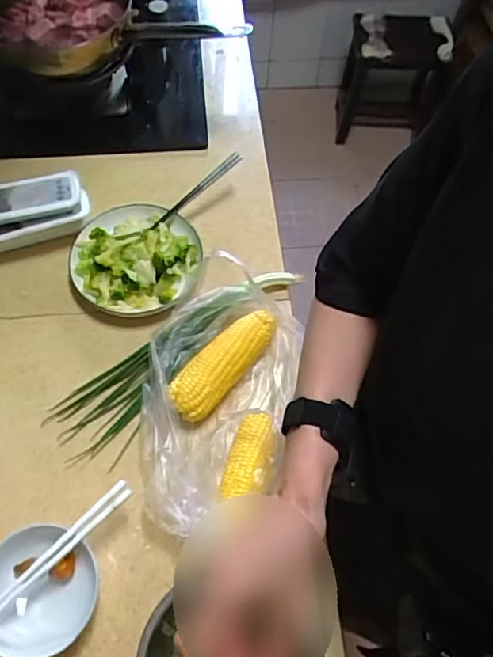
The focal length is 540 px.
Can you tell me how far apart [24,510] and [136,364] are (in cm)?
21.6

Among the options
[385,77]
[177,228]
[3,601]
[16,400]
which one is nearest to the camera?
[3,601]

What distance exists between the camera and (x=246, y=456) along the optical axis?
61.5 cm

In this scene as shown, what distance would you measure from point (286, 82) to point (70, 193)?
1.464 metres

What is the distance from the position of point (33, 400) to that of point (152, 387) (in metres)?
0.156

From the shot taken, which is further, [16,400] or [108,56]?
[108,56]

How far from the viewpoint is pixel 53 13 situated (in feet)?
2.527

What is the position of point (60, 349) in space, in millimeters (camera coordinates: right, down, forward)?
(-248, 28, 717)

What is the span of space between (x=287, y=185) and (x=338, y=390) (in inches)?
57.33

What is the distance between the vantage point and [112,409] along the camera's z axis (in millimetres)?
682

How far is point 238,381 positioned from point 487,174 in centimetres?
44.2

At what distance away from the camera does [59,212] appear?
0.741 m

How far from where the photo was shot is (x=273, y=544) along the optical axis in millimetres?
377

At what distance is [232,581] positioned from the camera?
36.8cm

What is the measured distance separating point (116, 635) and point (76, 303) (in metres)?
0.407

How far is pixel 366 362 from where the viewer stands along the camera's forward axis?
1.470 feet

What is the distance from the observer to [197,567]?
1.220 ft

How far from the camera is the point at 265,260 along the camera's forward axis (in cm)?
81.4

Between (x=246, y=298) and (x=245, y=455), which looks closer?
(x=245, y=455)

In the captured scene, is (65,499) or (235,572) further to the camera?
(65,499)

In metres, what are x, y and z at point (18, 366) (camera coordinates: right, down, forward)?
(-0.298, 0.050, 0.700)

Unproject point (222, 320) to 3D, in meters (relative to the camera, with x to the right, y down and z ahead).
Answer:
(-0.032, -0.011, 0.708)

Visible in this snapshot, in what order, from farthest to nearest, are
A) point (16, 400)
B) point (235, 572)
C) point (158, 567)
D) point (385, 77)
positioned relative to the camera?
1. point (385, 77)
2. point (16, 400)
3. point (158, 567)
4. point (235, 572)
